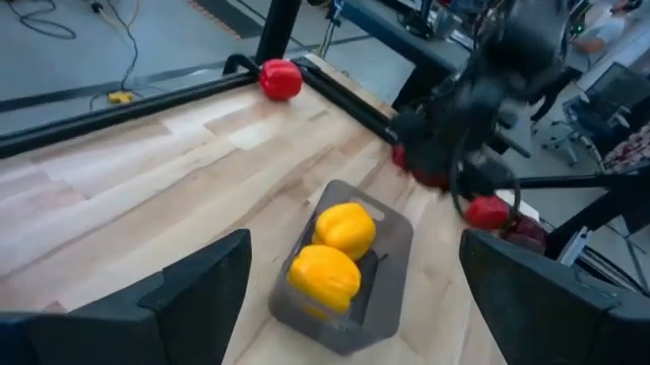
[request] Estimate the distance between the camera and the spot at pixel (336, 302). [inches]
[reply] Approximately 14.0 inches
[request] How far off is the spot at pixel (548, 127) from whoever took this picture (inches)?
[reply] Approximately 196.9 inches
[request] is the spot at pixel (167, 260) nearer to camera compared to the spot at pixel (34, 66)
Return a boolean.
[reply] True
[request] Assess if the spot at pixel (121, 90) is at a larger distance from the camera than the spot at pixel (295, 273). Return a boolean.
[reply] True
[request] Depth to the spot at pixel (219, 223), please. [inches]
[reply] Approximately 17.3 inches
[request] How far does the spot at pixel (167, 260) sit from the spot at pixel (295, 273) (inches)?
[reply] Approximately 5.9 inches
